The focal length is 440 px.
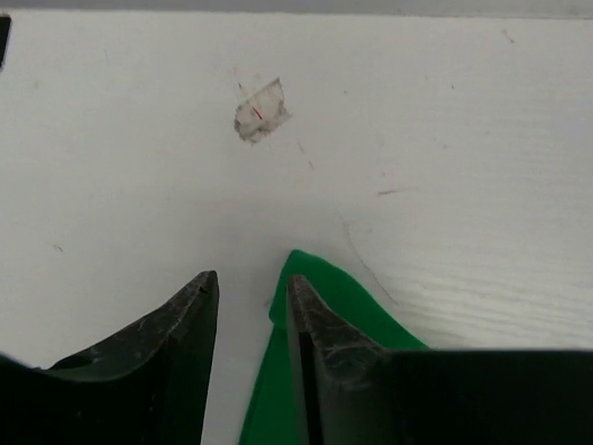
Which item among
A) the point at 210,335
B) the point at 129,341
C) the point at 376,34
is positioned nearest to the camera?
the point at 129,341

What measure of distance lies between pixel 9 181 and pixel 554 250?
0.26 m

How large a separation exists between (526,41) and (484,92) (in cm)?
2.8

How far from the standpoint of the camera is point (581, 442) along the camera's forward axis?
0.03m

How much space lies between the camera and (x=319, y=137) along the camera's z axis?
0.20 m

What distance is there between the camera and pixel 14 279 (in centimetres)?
21.8

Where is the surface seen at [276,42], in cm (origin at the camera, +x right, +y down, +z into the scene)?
(-1.0, -8.6, 21.3)

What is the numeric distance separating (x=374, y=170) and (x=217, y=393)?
12.2cm

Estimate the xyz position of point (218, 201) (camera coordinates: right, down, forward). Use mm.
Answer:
(-37, -10, 207)

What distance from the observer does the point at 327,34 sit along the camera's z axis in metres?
0.21

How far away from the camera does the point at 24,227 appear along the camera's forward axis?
22.1 cm

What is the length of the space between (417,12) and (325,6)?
43mm

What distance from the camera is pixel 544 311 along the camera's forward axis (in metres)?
0.18

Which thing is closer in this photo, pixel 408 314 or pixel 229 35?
pixel 408 314

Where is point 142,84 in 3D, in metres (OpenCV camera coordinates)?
(-0.079, -0.070, 0.222)

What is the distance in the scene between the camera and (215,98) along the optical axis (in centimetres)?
21.4

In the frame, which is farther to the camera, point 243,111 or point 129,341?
point 243,111

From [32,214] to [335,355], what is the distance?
8.09 inches

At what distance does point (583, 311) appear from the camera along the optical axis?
17.8 cm

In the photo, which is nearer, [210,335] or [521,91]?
[210,335]

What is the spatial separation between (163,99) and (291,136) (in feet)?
0.23

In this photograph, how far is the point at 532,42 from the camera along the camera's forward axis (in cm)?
19.5

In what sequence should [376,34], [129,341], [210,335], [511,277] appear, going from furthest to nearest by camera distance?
1. [376,34]
2. [511,277]
3. [210,335]
4. [129,341]
